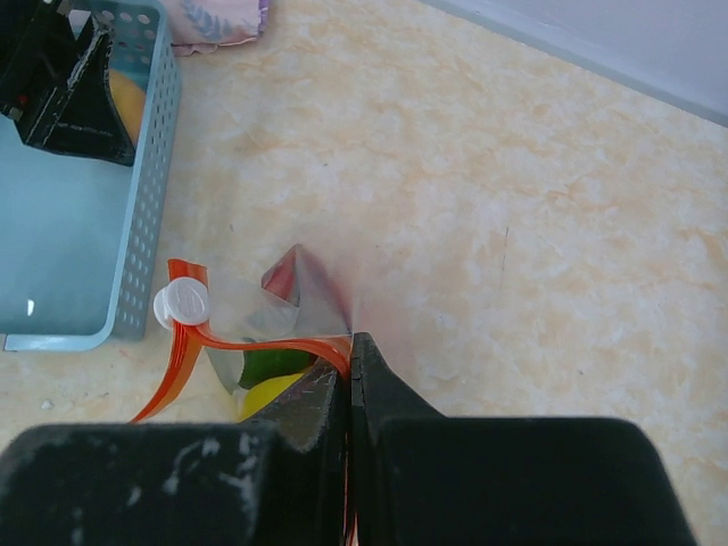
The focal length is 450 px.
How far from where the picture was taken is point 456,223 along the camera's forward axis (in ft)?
1.45

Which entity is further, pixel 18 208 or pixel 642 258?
pixel 642 258

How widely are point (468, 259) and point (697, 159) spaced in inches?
12.18

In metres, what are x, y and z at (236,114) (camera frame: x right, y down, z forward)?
(-0.128, -0.163, 0.445)

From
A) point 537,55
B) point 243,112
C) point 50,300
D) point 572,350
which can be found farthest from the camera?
point 537,55

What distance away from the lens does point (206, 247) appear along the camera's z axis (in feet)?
1.33

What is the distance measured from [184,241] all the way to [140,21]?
189 mm

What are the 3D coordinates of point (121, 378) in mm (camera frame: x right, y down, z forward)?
(-201, 84, 366)

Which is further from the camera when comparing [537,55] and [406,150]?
[537,55]

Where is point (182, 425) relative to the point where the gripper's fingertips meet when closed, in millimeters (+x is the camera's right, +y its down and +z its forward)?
(-10, -9, -115)

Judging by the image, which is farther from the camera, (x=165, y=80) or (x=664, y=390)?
(x=664, y=390)

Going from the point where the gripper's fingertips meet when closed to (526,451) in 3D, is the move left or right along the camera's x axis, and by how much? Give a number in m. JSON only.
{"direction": "right", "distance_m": 0.016}

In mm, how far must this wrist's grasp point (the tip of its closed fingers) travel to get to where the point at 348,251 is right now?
274

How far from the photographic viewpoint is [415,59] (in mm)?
490

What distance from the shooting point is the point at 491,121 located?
18.87 inches

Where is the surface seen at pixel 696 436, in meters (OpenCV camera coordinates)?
(0.311, 0.149, 0.411)

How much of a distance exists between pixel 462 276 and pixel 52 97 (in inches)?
13.79

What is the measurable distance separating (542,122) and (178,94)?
382 millimetres

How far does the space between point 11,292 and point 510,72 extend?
539 millimetres

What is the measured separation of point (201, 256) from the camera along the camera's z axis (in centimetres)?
40.2

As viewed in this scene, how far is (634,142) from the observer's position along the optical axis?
0.49 meters

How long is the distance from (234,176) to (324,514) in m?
0.41

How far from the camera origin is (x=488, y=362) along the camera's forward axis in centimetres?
40.6

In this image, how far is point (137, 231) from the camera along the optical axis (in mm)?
348

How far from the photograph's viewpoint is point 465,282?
1.393 ft

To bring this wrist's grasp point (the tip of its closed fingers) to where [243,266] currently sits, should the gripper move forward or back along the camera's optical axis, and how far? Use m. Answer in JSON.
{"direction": "forward", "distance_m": 0.254}

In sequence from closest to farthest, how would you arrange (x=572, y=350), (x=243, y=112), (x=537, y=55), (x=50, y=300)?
(x=50, y=300)
(x=572, y=350)
(x=243, y=112)
(x=537, y=55)
